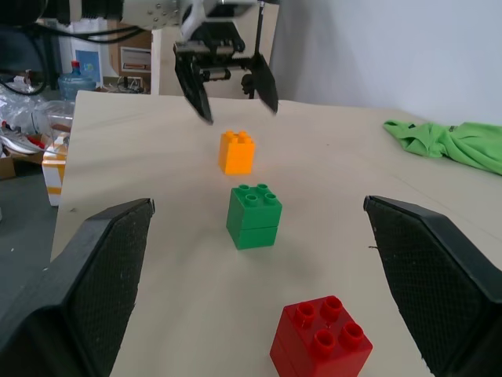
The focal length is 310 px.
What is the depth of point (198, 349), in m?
0.16
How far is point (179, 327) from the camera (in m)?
0.17
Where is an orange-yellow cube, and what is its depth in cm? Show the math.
Pixel: (236, 145)
Edge pixels: (235, 174), (237, 133)
Apparent size = sqrt((237 - 235)^2 + (174 - 133)^2) = 41 px
True size ≈ 4.6 cm
Depth = focal length * true size / apparent size = 310 * 4.6 / 41 = 34.8 cm
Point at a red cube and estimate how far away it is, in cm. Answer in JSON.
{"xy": [319, 342], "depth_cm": 12.9}
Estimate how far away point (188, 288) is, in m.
0.20
